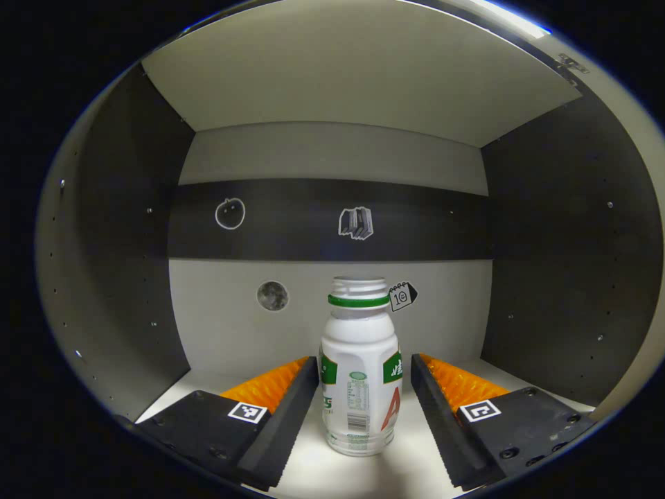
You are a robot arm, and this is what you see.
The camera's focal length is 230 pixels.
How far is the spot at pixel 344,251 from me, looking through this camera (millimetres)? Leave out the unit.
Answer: 273
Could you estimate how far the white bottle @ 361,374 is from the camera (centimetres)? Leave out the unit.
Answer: 11.4
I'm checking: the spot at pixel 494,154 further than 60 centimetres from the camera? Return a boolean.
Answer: False
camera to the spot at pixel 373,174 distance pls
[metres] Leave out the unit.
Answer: 0.281
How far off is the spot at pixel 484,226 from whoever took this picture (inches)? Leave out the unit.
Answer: 11.3
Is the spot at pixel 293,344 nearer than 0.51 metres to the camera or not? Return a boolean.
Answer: True
